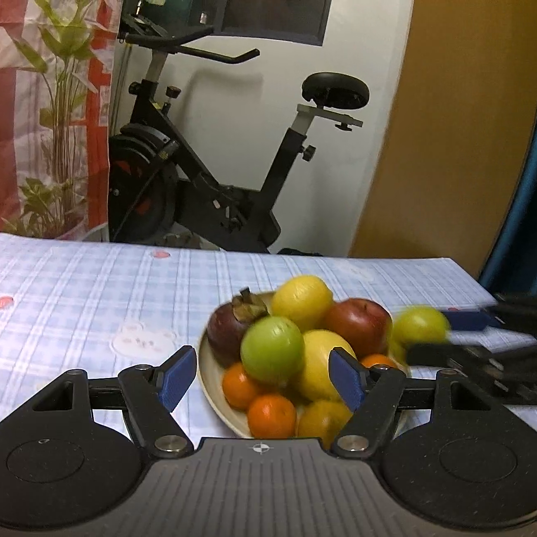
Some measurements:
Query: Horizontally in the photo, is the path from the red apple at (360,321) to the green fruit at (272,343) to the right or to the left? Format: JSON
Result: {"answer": "left"}
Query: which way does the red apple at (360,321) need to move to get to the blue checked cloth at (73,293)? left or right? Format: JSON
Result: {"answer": "left"}
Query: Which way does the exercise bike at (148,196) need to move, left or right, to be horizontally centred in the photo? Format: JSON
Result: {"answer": "right"}
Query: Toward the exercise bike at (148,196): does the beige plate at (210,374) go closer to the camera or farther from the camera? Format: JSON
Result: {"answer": "farther"}
